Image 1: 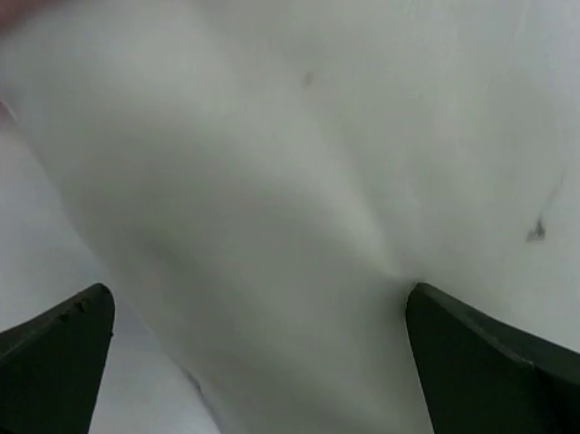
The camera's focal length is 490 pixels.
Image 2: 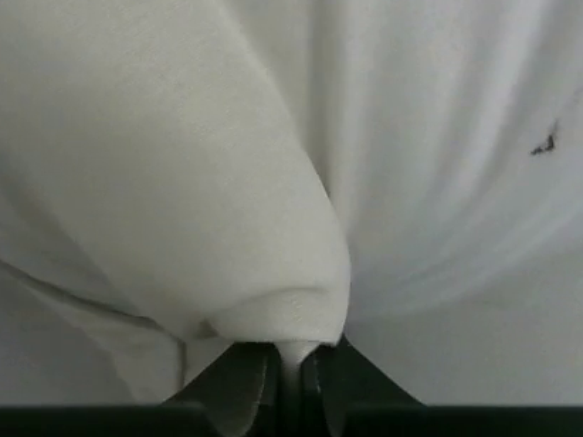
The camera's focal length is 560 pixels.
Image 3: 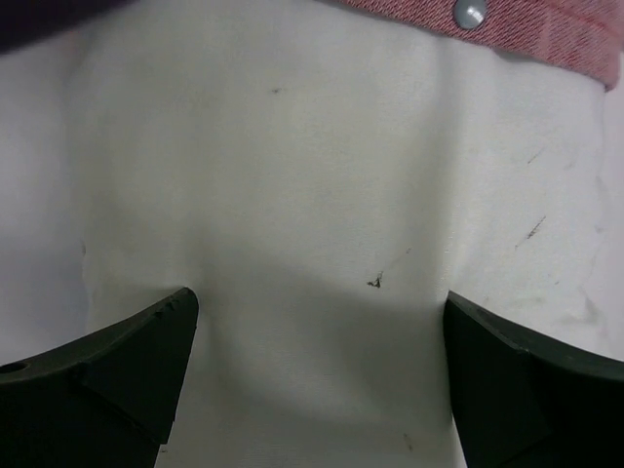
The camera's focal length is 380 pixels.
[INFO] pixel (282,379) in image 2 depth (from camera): 0.097 meters
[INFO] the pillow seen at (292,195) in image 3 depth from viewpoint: 0.130 meters
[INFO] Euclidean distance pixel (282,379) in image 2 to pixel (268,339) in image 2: 0.012 meters
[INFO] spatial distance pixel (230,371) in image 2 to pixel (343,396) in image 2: 0.022 meters
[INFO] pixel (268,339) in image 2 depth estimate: 0.107 meters
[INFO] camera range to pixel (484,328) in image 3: 0.100 meters
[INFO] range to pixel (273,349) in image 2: 0.104 meters
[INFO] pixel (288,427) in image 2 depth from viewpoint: 0.090 meters
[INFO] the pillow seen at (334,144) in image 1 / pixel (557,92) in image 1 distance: 0.077 meters
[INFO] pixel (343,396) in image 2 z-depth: 0.081 meters
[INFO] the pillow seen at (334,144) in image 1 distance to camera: 0.149 meters
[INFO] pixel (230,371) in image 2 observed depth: 0.093 meters
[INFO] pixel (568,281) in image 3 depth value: 0.153 meters
